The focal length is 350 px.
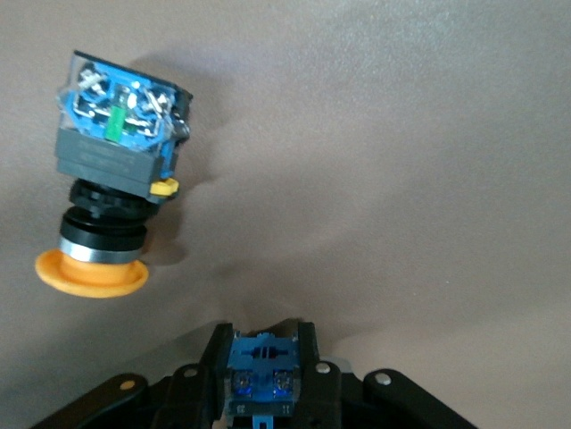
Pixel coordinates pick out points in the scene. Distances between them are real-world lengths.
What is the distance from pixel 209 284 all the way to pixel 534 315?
0.156 metres

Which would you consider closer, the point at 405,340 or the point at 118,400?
the point at 118,400

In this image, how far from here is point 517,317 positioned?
6.50 inches

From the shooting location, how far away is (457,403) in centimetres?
17.7

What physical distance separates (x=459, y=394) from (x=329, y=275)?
0.096 m

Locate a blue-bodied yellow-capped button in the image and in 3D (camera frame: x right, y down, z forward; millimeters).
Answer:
(112, 159), at (-59, -19, 115)

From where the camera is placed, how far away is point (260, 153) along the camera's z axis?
0.469 feet

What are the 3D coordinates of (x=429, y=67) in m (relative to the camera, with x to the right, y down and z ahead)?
(0.056, -0.059, 0.136)

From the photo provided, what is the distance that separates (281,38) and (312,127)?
0.035 meters

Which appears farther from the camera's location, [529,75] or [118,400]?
[529,75]

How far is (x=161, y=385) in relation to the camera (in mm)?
118

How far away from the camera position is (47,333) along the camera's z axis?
0.162 m

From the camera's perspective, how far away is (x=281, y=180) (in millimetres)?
146

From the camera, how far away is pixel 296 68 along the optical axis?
13.5 cm

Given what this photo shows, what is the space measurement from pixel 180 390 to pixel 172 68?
0.115 metres

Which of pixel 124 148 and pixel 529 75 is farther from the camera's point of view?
pixel 529 75

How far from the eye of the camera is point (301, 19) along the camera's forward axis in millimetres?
130

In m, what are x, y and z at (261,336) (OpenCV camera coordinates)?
(-0.011, 0.051, 0.145)
